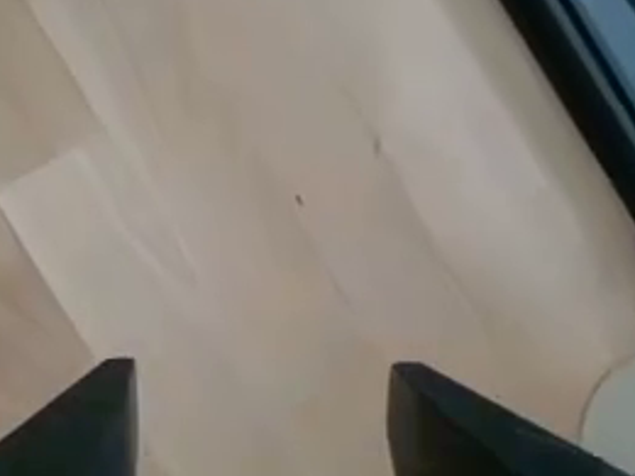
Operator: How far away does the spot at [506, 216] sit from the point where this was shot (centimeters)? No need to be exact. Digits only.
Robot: 34
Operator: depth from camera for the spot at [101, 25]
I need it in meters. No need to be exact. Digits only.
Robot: 0.28
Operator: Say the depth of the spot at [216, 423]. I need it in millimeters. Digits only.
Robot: 267
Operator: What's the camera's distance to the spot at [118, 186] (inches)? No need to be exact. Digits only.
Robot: 11
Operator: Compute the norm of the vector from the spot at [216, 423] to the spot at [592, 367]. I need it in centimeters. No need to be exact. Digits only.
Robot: 17
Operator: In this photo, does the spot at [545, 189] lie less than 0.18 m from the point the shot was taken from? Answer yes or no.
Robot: no
